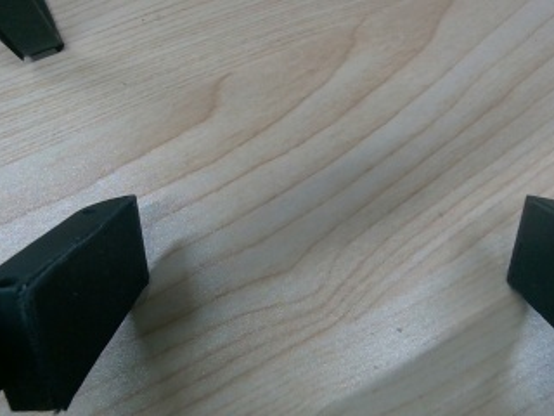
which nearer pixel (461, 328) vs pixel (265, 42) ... pixel (461, 328)
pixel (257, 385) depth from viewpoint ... 12.1 centimeters
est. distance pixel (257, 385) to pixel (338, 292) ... 4.0 centimeters
